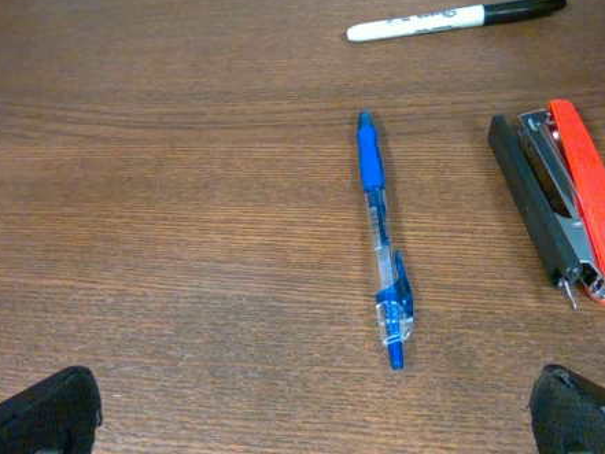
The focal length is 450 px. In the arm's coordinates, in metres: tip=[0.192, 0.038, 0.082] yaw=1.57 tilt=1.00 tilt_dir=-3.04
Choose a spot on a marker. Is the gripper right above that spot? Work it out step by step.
Marker: at (479, 15)
Spot straight below the gripper: (353, 437)
Gap right in the image ≈ 0.088 m
Gap up in the image ≈ 0.241 m
Image right, in the arm's axes = (cos(yaw), sin(yaw)) = (cos(1.57), sin(1.57)) = (0.001, 1.000)
Image up, in the arm's axes = (-sin(yaw), cos(yaw)) = (-1.000, 0.001)
Move = gap right × image right + gap up × image up = 0.088 × (0.001, 1.000) + 0.241 × (-1.000, 0.001) = (-0.241, 0.088) m
Goal = tip + move = (0.192, 0.038) + (-0.241, 0.088) = (-0.049, 0.126) m
Length of the move = √((-0.241)² + 0.088²) = 0.257 m
Lined up (within 0.02 m)? 0.257 ≥ 0.02, so no
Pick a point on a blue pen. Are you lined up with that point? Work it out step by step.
Blue pen: at (394, 306)
Spot straight below the gripper: (353, 437)
Gap right in the image ≈ 0.020 m
Gap up in the image ≈ 0.051 m
Image right, in the arm's axes = (cos(yaw), sin(yaw)) = (cos(1.57), sin(1.57)) = (0.001, 1.000)
Image up, in the arm's axes = (-sin(yaw), cos(yaw)) = (-1.000, 0.001)
Move = gap right × image right + gap up × image up = 0.020 × (0.001, 1.000) + 0.051 × (-1.000, 0.001) = (-0.051, 0.020) m
Goal = tip + move = (0.192, 0.038) + (-0.051, 0.020) = (0.141, 0.058) m
Length of the move = √((-0.051)² + 0.020²) = 0.055 m
Lined up (within 0.02 m)? 0.055 ≥ 0.02, so no
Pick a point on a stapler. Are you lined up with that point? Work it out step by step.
Stapler: at (546, 154)
Spot straight below the gripper: (353, 437)
Gap right in the image ≈ 0.096 m
Gap up in the image ≈ 0.120 m
Image right, in the arm's axes = (cos(yaw), sin(yaw)) = (cos(1.57), sin(1.57)) = (0.001, 1.000)
Image up, in the arm's axes = (-sin(yaw), cos(yaw)) = (-1.000, 0.001)
Move = gap right × image right + gap up × image up = 0.096 × (0.001, 1.000) + 0.120 × (-1.000, 0.001) = (-0.120, 0.096) m
Goal = tip + move = (0.192, 0.038) + (-0.120, 0.096) = (0.072, 0.134) m
Length of the move = √((-0.120)² + 0.096²) = 0.154 m
Lined up (within 0.02 m)? 0.154 ≥ 0.02, so no
